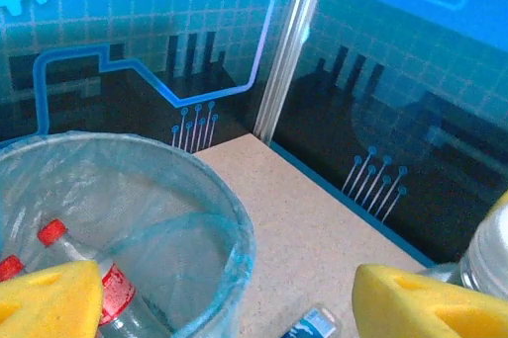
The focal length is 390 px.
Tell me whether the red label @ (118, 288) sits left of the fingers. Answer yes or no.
yes
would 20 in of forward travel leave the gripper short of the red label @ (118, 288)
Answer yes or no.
no
